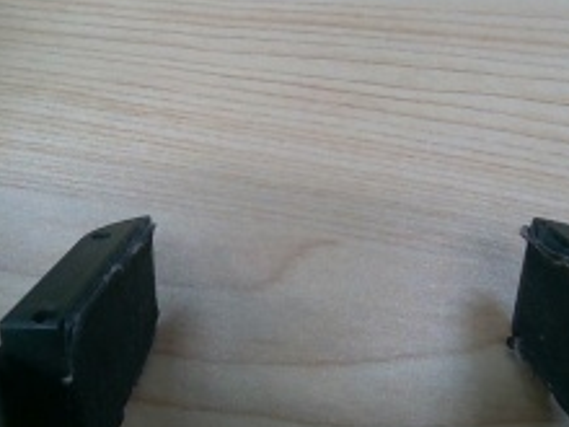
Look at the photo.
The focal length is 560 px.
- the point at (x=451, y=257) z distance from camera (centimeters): 11.3
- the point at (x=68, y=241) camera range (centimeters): 11.5
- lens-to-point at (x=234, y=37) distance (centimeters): 14.4
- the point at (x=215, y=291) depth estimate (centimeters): 10.9
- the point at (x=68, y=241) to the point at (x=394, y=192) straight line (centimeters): 6.9
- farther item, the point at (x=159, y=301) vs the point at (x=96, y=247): point at (x=159, y=301)
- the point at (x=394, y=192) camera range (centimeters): 12.0
